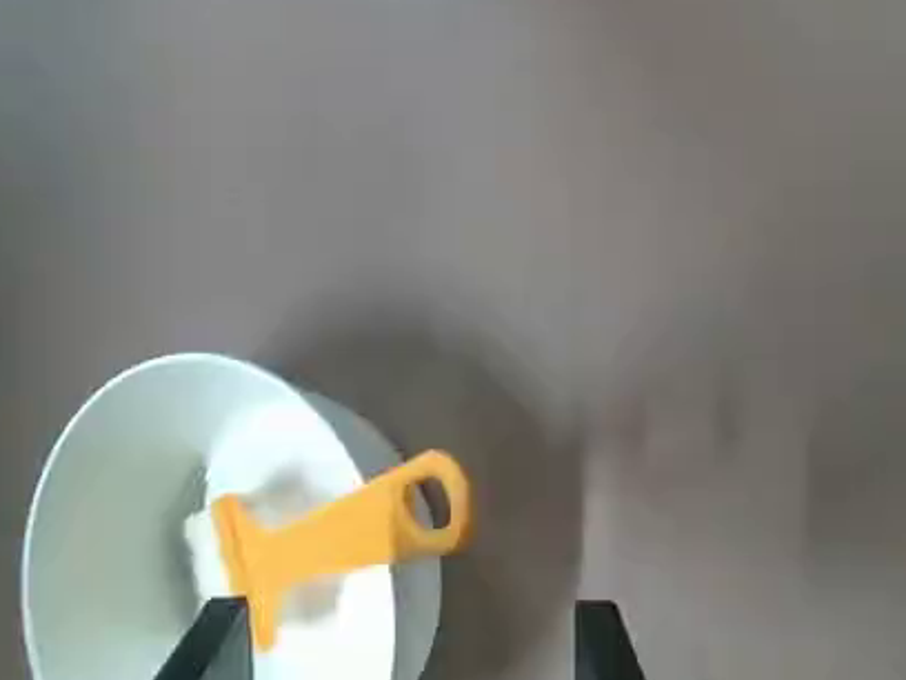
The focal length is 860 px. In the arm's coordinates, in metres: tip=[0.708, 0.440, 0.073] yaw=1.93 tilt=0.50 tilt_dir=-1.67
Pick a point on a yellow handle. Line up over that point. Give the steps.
Yellow handle: pixel (367, 525)
Spot straight below the gripper: (546, 569)
Gap right in the image ≈ -0.019 m
Gap up in the image ≈ 0.016 m
Image right, in the arm's axes = (cos(yaw), sin(yaw)) = (cos(1.93), sin(1.93)) = (-0.352, 0.936)
Image up, in the arm's axes = (-sin(yaw), cos(yaw)) = (-0.936, -0.352)
Move = gap right × image right + gap up × image up = -0.019 × (-0.352, 0.936) + 0.016 × (-0.936, -0.352) = (-0.008, -0.023) m
Goal = tip + move = (0.708, 0.440) + (-0.008, -0.023) = (0.700, 0.417) m
Length of the move = √((-0.008)² + (-0.023)²) = 0.024 m
Lined up before moving (within 0.02 m)? 0.024 ≥ 0.02, so no
